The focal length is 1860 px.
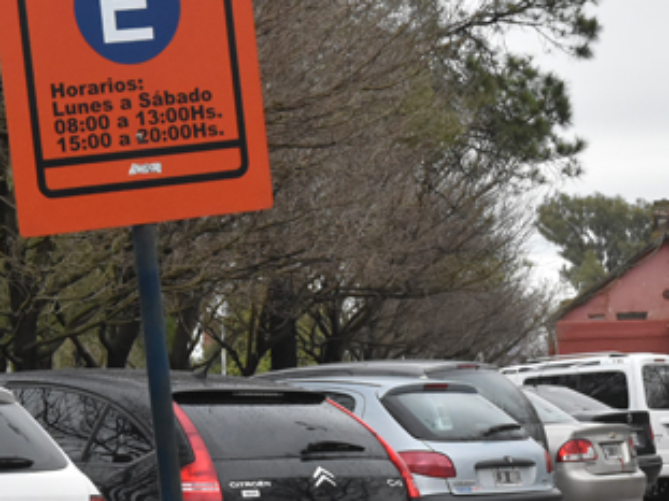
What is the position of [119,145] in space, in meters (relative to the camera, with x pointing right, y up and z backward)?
(-0.59, 0.29, -5.07)

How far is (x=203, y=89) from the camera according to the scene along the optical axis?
16.8ft

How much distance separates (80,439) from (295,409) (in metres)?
1.21

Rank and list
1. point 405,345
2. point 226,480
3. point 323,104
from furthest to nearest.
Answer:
point 405,345 → point 323,104 → point 226,480

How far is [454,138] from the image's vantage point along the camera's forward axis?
3392 cm

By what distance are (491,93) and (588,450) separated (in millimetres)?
20348

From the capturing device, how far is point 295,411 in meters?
10.4

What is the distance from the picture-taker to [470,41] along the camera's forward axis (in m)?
38.2

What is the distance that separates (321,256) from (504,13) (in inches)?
605

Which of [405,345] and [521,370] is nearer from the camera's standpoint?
[521,370]

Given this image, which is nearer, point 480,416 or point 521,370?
point 480,416

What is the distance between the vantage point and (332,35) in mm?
18924

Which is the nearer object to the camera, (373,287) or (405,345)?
(373,287)

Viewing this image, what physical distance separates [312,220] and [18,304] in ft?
12.7

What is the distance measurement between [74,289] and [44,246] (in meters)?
2.03

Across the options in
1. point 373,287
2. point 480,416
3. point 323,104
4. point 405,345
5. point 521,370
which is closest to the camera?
point 480,416

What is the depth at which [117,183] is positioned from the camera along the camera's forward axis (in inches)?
200

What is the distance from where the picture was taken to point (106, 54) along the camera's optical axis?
5.11 metres

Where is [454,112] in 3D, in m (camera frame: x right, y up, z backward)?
(2.28, 2.60, -35.26)

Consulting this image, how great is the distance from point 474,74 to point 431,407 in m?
25.0

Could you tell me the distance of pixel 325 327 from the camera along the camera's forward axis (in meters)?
44.6

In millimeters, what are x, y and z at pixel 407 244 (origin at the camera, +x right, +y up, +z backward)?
(1225, 106, -31124)

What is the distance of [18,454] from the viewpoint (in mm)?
7918
